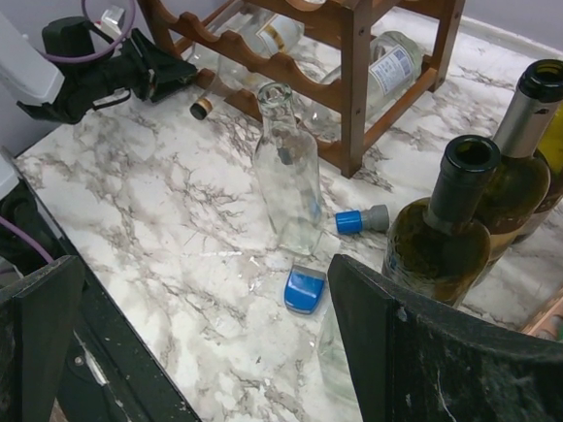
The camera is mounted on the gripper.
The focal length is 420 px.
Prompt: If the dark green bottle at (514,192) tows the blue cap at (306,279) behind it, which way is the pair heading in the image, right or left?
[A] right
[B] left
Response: A

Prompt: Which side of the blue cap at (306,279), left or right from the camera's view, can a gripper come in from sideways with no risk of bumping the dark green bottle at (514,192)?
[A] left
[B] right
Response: A

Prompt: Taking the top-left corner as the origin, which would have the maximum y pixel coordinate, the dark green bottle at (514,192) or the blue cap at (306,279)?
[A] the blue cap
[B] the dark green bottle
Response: A

